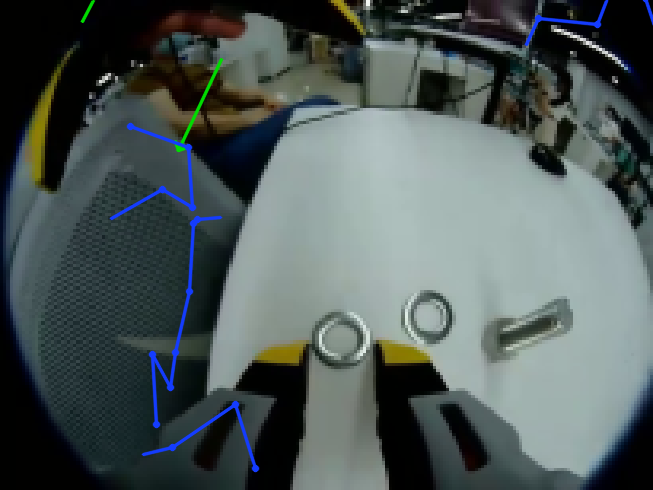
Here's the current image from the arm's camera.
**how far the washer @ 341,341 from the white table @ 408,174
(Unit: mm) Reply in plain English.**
Measured point to point, the washer @ 341,341 and the white table @ 408,174 are 172 millimetres apart.

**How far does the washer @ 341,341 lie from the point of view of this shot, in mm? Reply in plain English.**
The z-distance from the camera to the washer @ 341,341 is 126 millimetres.

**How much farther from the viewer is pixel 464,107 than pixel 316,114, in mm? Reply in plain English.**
Behind pixel 316,114, at a greater camera distance, sits pixel 464,107, by 954 millimetres.

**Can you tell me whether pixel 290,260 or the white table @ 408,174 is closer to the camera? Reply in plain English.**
Depth-wise, of pixel 290,260 and the white table @ 408,174, the nearer is pixel 290,260.

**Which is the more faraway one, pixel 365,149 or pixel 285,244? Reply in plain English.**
Looking at pixel 365,149 and pixel 285,244, the one further back is pixel 365,149.

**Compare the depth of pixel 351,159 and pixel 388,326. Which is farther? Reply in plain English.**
Of pixel 351,159 and pixel 388,326, the more distant from the viewpoint is pixel 351,159.

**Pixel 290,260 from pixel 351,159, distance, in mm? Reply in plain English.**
Straight-line distance, pixel 290,260 to pixel 351,159: 133 millimetres.

